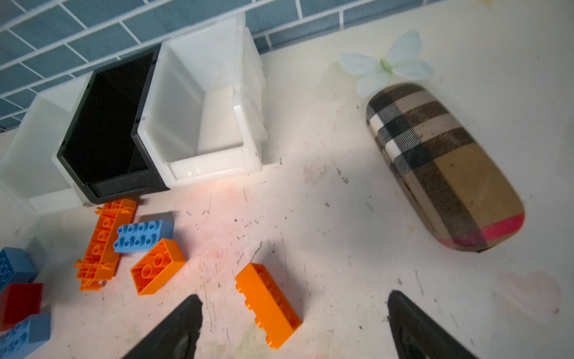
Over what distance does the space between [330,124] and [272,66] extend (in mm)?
150

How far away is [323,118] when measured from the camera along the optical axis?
0.858 ft

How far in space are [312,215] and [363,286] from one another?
0.08 meters

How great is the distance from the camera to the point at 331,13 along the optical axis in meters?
0.32

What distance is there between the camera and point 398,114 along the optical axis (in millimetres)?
197

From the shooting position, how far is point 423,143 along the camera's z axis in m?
0.18

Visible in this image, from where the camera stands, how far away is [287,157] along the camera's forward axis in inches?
10.03

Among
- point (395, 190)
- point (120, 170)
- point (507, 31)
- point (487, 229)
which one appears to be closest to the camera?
point (487, 229)

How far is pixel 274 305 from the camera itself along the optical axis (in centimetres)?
16.7

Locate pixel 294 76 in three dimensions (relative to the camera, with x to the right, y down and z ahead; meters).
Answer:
(0.008, -0.154, 0.304)

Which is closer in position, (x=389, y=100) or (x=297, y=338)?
(x=297, y=338)

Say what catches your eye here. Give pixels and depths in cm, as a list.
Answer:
- plaid case (444,164): 16.9 cm
- white bin (202,125): 30.9 cm
- lone orange brick (269,304): 16.9 cm

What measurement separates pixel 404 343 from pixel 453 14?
14.50 inches

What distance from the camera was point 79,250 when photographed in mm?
299

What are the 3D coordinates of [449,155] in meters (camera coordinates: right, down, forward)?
(0.134, -0.024, 0.169)

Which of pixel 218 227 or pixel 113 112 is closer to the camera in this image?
pixel 218 227

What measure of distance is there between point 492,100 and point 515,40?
8.3cm

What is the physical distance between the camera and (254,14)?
33.1 centimetres
